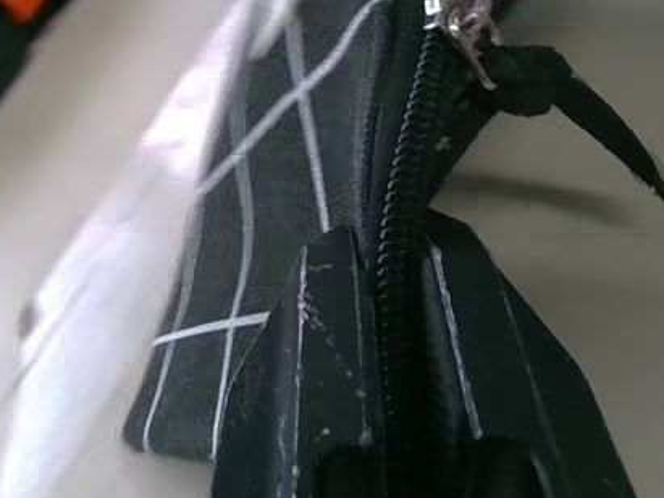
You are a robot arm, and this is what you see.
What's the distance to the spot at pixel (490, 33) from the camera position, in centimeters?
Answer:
about 8.1 centimeters
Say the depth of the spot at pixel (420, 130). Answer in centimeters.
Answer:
about 7.7 centimeters
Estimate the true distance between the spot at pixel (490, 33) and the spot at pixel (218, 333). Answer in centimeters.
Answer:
about 10.2 centimeters
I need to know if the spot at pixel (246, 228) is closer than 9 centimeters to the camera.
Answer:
no
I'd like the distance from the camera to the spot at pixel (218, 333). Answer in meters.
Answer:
about 0.156 meters
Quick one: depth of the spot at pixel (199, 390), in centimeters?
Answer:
about 15.6 centimeters
